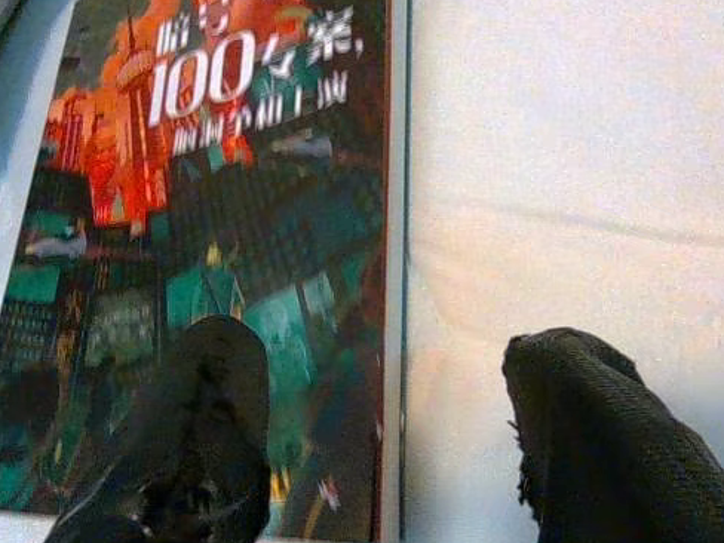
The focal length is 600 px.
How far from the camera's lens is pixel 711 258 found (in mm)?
134

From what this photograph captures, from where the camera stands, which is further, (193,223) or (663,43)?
(193,223)

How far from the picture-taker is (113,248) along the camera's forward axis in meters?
0.217

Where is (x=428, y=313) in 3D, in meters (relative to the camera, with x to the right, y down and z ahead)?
(0.017, 0.011, 0.158)

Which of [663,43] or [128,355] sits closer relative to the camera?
[663,43]

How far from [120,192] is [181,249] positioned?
0.044 metres

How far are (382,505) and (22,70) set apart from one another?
256 millimetres

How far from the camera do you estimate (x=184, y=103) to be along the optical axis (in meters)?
0.221

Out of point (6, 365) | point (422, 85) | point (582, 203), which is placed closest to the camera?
point (582, 203)

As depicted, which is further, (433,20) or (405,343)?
(433,20)

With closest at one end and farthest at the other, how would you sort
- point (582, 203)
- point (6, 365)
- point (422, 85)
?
point (582, 203) → point (422, 85) → point (6, 365)

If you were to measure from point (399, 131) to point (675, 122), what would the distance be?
0.070 meters

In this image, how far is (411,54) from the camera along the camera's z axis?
188mm

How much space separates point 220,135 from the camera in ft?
0.680

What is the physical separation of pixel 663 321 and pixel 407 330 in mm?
60

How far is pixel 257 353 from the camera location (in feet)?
0.324

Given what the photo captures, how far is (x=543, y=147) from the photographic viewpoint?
0.526 feet

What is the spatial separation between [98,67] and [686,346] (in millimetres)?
239

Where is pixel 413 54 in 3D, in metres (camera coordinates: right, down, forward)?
(0.016, -0.067, 0.191)

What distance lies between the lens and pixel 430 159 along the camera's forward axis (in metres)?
0.175

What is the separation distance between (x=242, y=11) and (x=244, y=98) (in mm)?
38

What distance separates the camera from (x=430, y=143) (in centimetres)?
17.7

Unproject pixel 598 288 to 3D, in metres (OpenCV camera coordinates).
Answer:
(0.055, 0.004, 0.142)
